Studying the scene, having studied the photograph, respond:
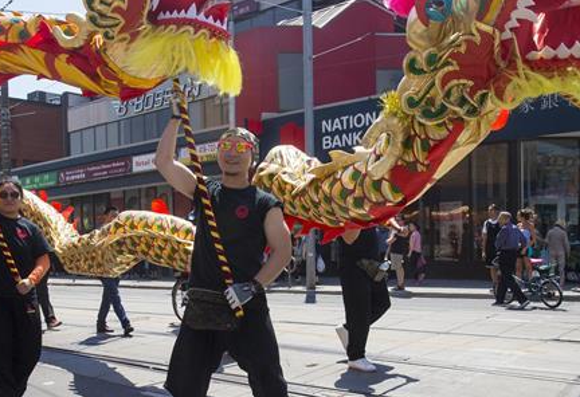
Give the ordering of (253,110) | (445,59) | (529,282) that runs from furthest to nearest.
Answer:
(253,110) > (529,282) > (445,59)

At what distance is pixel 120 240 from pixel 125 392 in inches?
98.0

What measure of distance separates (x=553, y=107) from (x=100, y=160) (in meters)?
20.3

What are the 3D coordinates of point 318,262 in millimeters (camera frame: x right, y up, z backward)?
(794, -1819, -18168)

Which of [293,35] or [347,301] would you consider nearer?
[347,301]

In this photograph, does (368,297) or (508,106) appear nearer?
(508,106)

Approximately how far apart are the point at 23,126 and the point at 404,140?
1517 inches

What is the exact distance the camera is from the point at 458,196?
18.8 m

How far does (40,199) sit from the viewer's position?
940cm

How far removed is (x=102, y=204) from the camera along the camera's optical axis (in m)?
30.4

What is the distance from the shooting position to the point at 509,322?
30.0 feet

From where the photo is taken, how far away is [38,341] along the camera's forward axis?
5.05 meters

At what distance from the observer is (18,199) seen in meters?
5.10

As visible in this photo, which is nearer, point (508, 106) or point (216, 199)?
point (216, 199)

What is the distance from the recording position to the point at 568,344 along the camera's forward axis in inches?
284

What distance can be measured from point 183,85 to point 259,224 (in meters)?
1.38

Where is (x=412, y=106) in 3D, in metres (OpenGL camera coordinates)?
(0.88, 0.65, -4.85)

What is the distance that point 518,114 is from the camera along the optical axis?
17167 millimetres

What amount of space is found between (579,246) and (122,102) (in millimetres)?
13484

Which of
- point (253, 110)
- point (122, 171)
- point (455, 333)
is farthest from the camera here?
point (122, 171)

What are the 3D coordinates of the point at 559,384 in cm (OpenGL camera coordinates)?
(225, -156, -539)

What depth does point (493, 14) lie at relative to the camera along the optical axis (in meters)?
4.57

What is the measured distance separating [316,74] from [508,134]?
8317 millimetres
